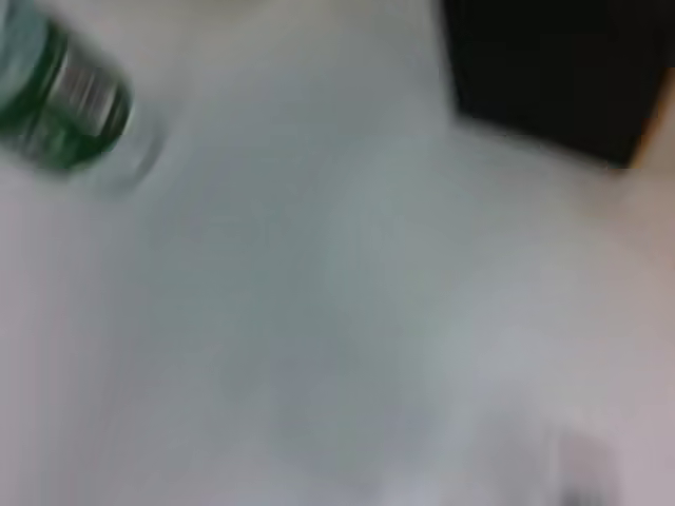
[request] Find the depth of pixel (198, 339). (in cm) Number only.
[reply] 27.0
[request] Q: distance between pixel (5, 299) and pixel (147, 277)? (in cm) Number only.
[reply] 7.1
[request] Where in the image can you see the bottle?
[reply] (63, 105)
